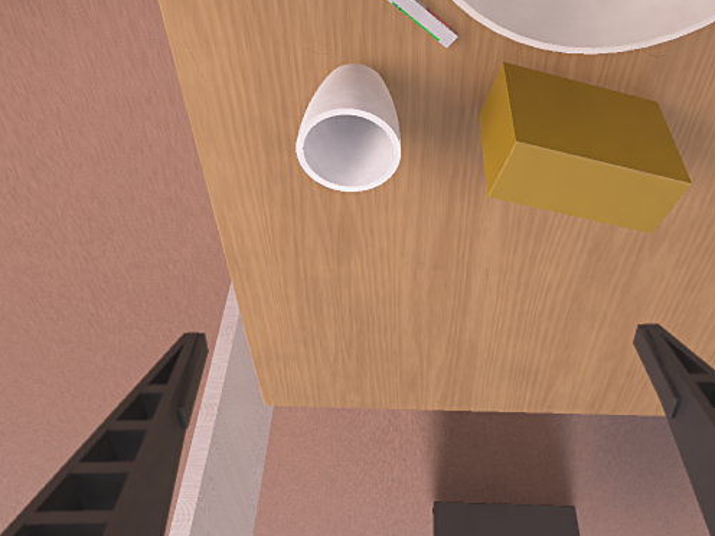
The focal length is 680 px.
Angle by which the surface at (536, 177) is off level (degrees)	0
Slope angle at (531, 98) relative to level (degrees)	90
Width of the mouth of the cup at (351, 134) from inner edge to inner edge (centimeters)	5.4
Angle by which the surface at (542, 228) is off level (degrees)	0
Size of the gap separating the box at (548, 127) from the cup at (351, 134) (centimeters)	5.4
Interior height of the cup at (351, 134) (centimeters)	6.2
